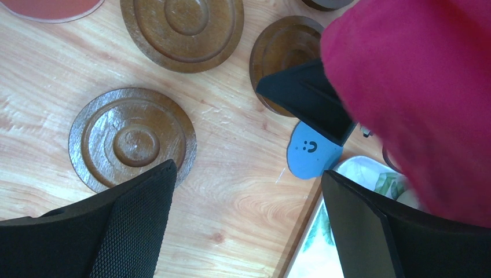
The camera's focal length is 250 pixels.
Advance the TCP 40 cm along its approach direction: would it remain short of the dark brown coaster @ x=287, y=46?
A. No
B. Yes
A.
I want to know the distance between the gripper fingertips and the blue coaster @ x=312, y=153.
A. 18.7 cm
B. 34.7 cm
A.
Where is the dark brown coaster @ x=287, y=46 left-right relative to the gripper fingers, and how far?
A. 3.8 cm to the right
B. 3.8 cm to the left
A.
